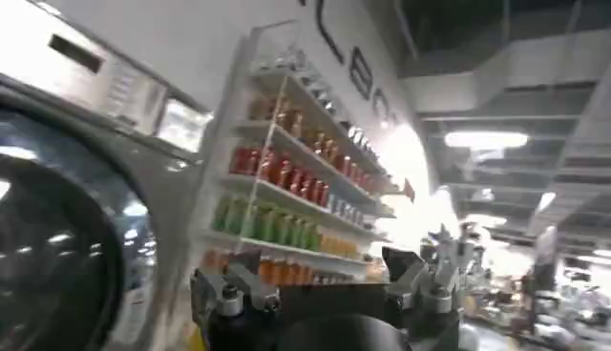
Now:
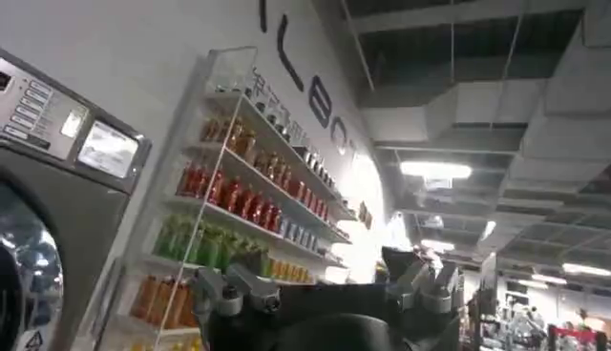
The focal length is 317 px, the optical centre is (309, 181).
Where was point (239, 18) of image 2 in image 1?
out of view
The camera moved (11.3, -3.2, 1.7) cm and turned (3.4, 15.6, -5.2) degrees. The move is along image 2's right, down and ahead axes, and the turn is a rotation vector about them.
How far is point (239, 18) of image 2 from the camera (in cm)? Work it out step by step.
In image 1: out of view, so can't triangulate
Estimated depth: about 226.0 cm
